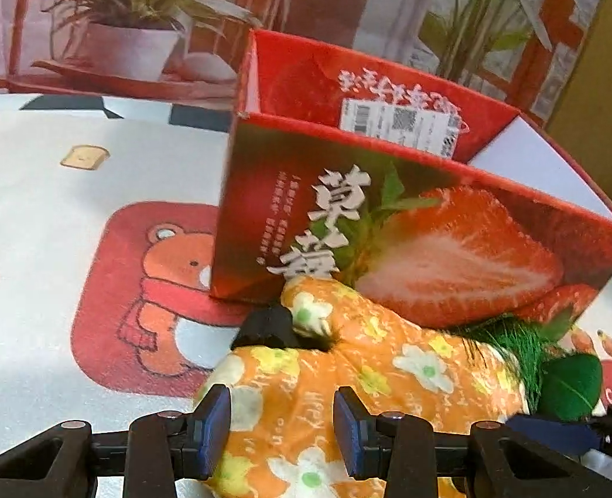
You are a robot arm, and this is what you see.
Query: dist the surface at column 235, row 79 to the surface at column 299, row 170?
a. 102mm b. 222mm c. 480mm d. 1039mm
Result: c.
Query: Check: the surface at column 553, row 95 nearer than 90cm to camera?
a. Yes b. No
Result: a.
